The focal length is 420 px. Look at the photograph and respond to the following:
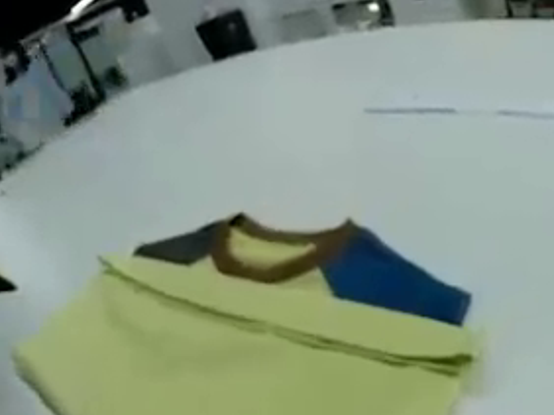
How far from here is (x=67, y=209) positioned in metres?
0.697

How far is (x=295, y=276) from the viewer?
299 millimetres

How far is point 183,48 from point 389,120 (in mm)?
3116

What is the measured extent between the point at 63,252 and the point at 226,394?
408 mm

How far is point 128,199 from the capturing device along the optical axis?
0.595 meters

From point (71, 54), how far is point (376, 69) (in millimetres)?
5661

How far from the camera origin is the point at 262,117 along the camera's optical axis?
683 mm

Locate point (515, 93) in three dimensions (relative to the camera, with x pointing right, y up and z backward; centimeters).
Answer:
(29.6, 15.8, -45.7)

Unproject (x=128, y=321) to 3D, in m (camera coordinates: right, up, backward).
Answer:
(-0.127, -0.092, -0.327)

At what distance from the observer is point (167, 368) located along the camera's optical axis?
0.269 metres

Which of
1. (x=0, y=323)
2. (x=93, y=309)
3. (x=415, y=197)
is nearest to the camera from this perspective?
(x=415, y=197)

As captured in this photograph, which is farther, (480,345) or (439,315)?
(439,315)

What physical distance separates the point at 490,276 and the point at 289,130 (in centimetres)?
38.7

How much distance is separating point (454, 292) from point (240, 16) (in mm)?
2895

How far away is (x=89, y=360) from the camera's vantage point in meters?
0.307

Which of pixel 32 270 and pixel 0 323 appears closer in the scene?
pixel 0 323

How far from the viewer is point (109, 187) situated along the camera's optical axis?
68.7 centimetres

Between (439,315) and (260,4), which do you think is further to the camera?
(260,4)

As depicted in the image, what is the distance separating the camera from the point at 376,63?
0.744 meters

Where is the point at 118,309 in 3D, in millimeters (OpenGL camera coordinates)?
(-143, -86, -346)

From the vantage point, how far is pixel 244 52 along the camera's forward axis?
8.901ft

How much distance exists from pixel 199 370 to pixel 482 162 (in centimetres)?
29.9

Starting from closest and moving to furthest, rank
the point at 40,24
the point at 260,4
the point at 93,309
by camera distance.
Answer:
the point at 93,309
the point at 260,4
the point at 40,24
